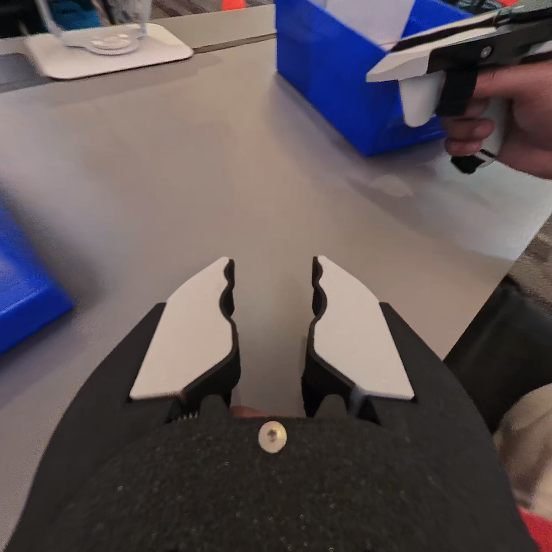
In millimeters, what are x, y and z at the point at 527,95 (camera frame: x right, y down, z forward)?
(196, -141, 181)

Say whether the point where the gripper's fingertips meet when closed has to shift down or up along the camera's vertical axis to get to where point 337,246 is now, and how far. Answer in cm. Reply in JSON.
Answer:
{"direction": "up", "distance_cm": 2.0}

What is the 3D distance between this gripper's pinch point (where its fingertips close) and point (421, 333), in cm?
14.6

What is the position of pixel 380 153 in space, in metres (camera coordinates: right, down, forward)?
(0.140, -0.164, 0.311)

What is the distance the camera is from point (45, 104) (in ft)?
0.992

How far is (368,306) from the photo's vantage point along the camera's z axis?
0.089 m

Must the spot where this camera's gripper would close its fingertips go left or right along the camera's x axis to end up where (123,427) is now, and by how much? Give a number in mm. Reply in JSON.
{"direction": "left", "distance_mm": 34}

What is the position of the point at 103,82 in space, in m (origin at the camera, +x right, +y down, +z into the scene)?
(-0.253, -0.285, 0.340)

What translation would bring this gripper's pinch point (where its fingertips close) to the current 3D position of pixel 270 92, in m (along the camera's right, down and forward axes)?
(-0.007, -0.283, 0.225)

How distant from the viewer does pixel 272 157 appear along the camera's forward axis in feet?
0.953

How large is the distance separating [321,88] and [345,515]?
1.355 feet

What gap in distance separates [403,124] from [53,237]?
1.254 feet

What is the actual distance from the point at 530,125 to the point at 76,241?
40.6 cm

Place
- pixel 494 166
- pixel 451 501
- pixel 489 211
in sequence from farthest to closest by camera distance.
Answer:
pixel 494 166 → pixel 489 211 → pixel 451 501

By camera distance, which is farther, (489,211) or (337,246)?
(489,211)

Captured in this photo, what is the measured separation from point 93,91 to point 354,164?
0.378 meters

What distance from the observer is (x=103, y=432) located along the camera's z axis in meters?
0.053

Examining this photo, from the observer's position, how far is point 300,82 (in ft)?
1.174

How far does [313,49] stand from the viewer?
0.988 feet

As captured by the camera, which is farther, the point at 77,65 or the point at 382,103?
the point at 77,65

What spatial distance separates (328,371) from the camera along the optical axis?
0.068m

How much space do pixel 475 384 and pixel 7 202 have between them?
1.671 feet

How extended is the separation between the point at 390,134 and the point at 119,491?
356mm

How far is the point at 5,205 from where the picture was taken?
220mm

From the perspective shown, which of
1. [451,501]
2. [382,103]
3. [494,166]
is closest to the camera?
[451,501]

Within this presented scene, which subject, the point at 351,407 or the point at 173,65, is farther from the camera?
the point at 173,65

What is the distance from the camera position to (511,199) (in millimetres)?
289
